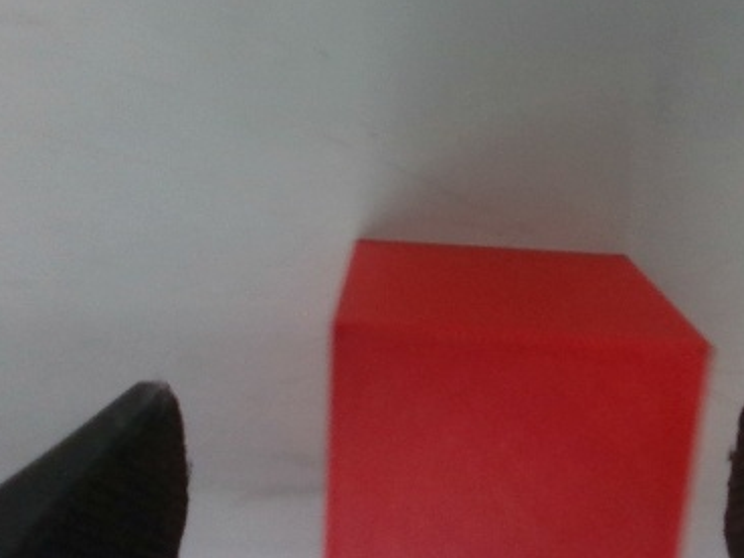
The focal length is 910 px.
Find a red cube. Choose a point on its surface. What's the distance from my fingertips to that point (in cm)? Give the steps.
Where the fingertips would meet: at (449, 461), depth ~ 11.9 cm
Red cube: at (518, 403), depth ~ 11.5 cm
Forward = object depth - fingertip depth = 11.5 - 11.9 = -0.4 cm
Right of the fingertips ~ 0.8 cm
Down from the fingertips ~ -0.8 cm
Distance = sqrt(forward**2 + right**2 + down**2) = sqrt((-0.4)**2 + 0.8**2 + (-0.8)**2) = 1.2 cm
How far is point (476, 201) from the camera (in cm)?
15.8
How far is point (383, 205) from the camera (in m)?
0.158
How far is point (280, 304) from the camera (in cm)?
16.1
